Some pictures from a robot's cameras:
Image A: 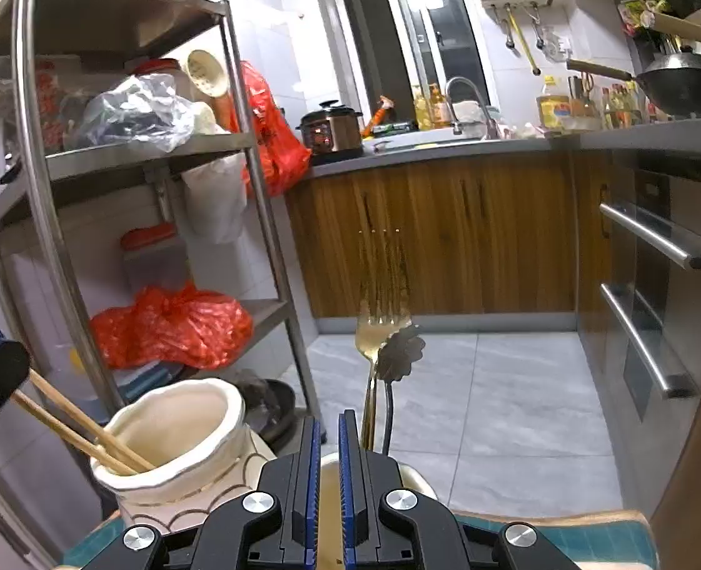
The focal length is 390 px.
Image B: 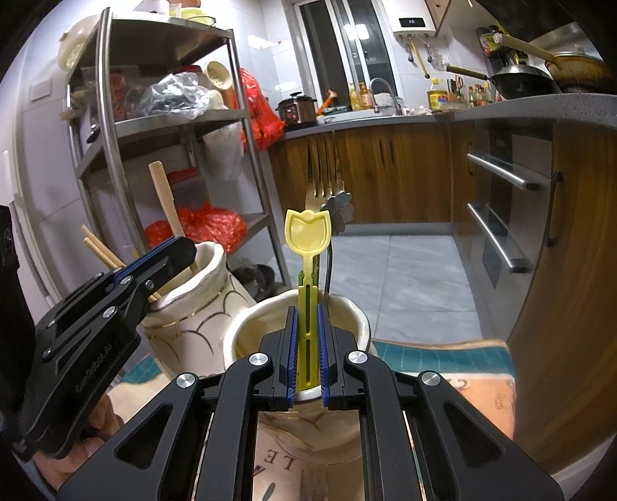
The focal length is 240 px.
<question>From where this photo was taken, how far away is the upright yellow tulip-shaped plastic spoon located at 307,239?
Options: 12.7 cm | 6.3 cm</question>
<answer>12.7 cm</answer>
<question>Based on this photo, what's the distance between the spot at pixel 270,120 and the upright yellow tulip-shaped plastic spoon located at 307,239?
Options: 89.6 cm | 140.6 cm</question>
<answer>140.6 cm</answer>
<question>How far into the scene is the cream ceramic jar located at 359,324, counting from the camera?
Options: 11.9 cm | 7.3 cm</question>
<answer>11.9 cm</answer>
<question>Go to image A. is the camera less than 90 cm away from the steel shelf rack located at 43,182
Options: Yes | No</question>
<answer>Yes</answer>
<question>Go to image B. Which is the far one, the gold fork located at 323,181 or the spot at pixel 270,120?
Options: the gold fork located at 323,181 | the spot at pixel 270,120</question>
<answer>the spot at pixel 270,120</answer>
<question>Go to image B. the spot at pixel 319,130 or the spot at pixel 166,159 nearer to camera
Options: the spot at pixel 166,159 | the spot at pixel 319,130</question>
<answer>the spot at pixel 166,159</answer>
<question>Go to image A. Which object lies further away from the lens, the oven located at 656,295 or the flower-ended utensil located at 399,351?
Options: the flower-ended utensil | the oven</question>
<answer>the oven</answer>
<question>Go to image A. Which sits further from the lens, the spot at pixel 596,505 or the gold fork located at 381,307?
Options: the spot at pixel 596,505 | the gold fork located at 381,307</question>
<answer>the spot at pixel 596,505</answer>
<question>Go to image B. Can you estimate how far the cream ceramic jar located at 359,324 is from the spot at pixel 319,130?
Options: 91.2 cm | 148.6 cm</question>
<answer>148.6 cm</answer>
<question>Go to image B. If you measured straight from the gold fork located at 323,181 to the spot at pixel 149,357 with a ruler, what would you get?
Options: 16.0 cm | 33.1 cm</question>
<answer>33.1 cm</answer>
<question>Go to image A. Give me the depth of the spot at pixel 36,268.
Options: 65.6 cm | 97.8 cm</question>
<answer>65.6 cm</answer>
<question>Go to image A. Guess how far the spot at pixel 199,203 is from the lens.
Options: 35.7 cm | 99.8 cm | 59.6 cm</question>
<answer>99.8 cm</answer>
